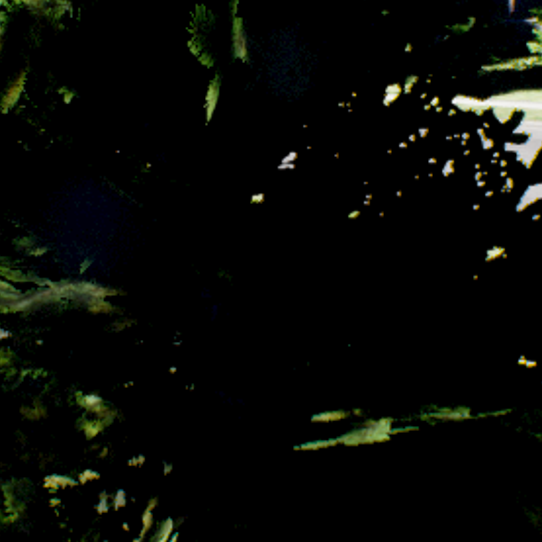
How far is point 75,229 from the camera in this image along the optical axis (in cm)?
236

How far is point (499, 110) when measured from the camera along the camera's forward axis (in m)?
19.2

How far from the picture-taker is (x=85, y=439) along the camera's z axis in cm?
465

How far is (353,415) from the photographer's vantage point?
84.0 inches

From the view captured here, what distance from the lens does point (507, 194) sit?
8.54 ft

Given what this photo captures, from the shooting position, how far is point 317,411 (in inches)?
129

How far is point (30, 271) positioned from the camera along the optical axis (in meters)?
2.31
